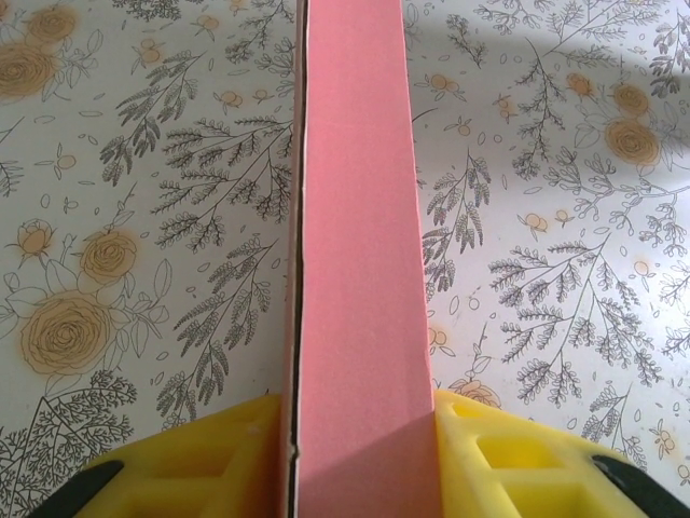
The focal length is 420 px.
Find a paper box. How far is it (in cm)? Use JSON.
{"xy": [358, 423], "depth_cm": 7.4}
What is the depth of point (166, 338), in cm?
20.2
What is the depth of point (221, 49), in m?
0.278
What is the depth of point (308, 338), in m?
0.078
